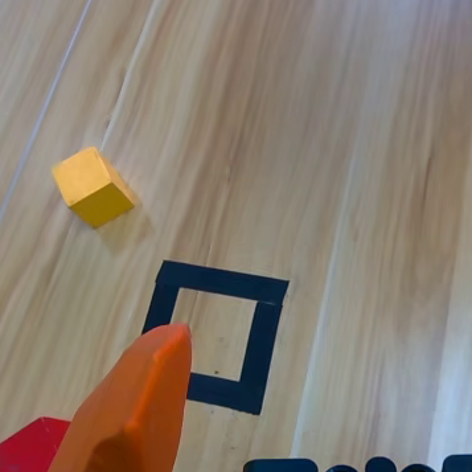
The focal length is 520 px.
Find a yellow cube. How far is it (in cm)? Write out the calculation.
Location: (93, 189)
Edge pixels: (75, 155), (111, 218)
Apparent size = √((111 − 75)² + (218 − 155)²) = 73 px
Actual size ≈ 5.4 cm
Depth = focal length × actual size ÷ apparent size = 520 × 5.4 ÷ 73 = 38.5 cm
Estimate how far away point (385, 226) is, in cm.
40.0
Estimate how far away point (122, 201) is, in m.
0.413
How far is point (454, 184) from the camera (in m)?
0.405
